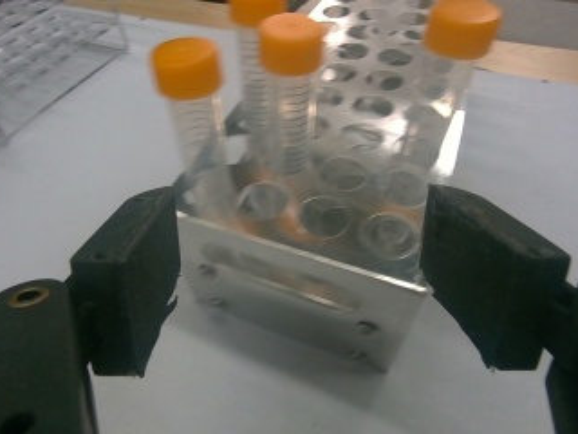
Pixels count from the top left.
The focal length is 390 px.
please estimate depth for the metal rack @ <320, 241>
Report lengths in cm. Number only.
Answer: 13.5
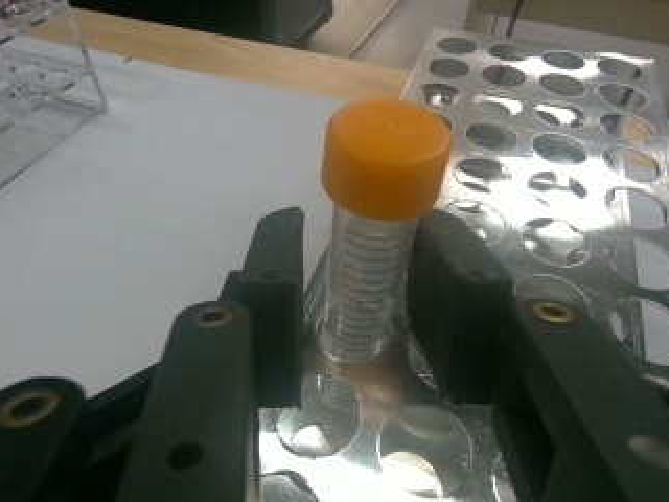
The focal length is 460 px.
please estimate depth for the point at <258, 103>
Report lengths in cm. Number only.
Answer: 31.4
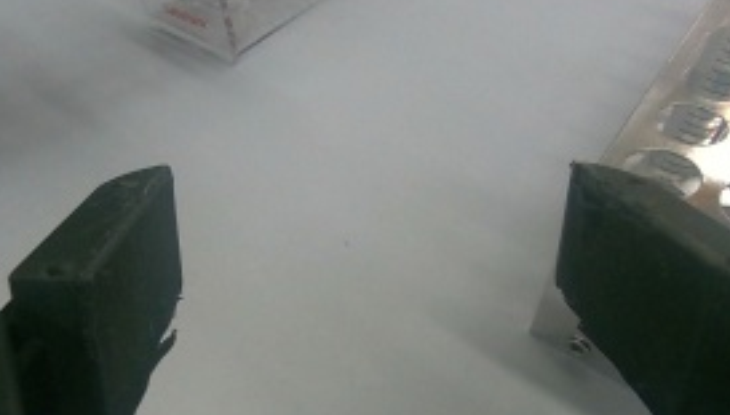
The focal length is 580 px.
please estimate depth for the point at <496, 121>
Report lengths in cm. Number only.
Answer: 28.5
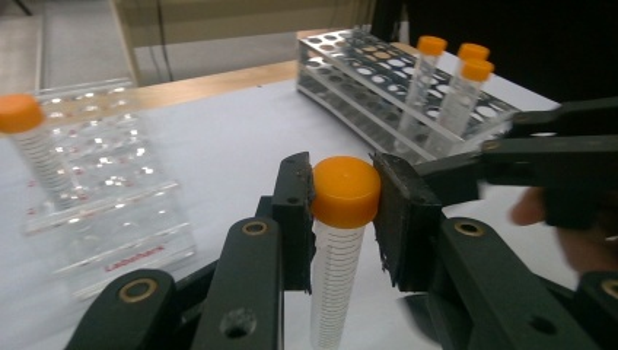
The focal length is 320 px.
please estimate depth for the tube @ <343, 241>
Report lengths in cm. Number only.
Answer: 10.1
